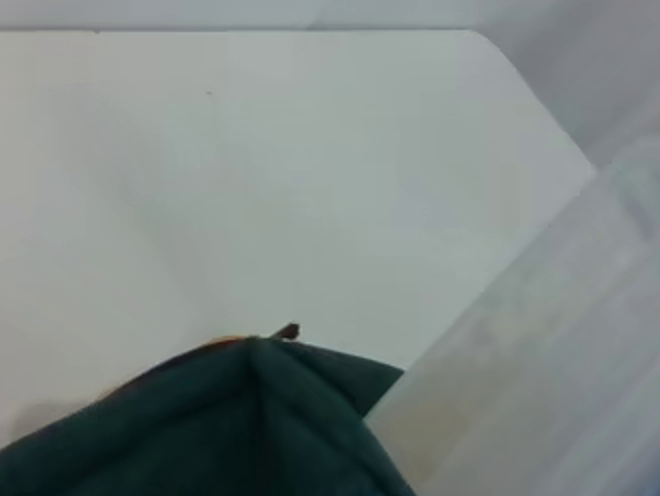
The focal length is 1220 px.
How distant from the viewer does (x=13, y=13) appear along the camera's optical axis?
0.52 meters

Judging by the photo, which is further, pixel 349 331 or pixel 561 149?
pixel 561 149

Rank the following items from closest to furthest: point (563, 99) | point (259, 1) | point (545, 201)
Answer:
point (259, 1)
point (545, 201)
point (563, 99)

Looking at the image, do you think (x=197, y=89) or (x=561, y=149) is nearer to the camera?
(x=197, y=89)

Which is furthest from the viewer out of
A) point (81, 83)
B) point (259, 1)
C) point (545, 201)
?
point (545, 201)

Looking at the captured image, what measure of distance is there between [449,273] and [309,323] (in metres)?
0.13

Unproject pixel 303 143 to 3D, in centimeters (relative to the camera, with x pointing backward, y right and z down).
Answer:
(-63.2, -1.4, -5.4)

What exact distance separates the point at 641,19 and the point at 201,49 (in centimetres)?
56.6

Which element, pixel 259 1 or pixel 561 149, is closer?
pixel 259 1

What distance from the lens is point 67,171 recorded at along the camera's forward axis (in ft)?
1.64

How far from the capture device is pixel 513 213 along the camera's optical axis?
0.73 meters

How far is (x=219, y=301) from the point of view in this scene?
509 mm

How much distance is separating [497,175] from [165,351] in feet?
1.11

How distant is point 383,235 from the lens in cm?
62.6

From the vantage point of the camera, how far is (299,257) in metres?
0.56

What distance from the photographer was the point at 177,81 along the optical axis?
59.2 centimetres

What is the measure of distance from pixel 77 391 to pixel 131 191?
11.8 centimetres

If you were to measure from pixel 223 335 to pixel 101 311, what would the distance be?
5.8cm

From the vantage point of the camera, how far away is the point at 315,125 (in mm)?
649

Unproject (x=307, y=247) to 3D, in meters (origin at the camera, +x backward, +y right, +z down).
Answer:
(-0.575, -0.011, -0.001)

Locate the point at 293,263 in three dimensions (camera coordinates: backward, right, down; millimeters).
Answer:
(-559, -17, 7)

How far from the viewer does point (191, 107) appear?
0.59 m

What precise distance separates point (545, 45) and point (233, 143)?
456mm
